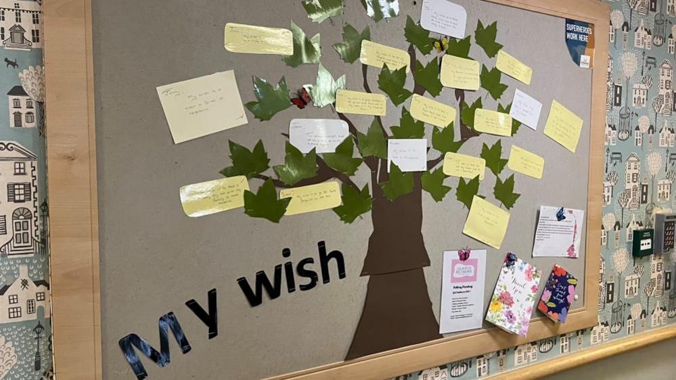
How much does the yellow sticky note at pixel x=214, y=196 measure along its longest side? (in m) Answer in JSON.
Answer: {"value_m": 0.15}
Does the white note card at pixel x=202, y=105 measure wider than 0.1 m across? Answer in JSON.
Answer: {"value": true}
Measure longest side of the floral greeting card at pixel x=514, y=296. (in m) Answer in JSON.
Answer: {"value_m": 0.21}
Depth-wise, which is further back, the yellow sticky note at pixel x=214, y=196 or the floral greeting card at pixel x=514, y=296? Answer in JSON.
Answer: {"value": "floral greeting card"}
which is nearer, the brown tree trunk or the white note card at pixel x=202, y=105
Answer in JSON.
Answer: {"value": "white note card"}
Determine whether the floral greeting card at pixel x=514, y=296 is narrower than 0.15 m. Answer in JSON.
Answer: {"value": true}
